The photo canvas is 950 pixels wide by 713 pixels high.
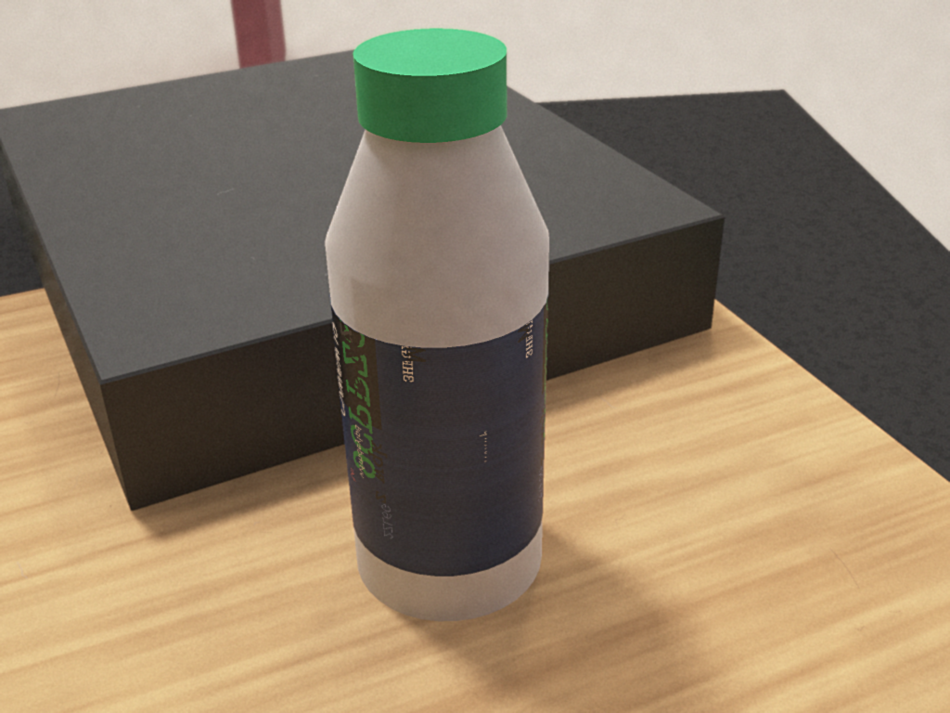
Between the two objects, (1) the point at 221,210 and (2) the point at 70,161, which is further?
(2) the point at 70,161

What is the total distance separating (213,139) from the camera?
411 mm

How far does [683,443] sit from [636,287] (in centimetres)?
5.5

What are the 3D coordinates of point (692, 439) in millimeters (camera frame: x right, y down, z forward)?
(64, 25, 323)

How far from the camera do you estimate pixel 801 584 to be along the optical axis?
0.895 feet

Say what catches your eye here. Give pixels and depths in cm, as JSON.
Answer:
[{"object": "bottle", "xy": [440, 330], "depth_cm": 21.9}]

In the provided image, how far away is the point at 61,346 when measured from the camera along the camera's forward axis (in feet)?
1.220

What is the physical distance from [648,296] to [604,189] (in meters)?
0.042

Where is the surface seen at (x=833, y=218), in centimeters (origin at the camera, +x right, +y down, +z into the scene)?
(14.7, -5.6, 44.7)

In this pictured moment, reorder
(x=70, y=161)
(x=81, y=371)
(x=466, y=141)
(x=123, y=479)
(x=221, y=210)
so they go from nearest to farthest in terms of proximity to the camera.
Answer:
(x=466, y=141) → (x=123, y=479) → (x=81, y=371) → (x=221, y=210) → (x=70, y=161)

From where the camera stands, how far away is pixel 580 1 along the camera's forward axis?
384.4cm

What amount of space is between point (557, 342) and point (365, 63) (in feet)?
0.502

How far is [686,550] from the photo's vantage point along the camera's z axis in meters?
0.284

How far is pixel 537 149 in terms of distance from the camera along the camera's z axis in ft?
1.309

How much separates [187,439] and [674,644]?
0.139 m

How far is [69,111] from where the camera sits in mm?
439

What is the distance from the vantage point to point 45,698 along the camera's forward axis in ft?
0.809

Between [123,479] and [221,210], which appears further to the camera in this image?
[221,210]
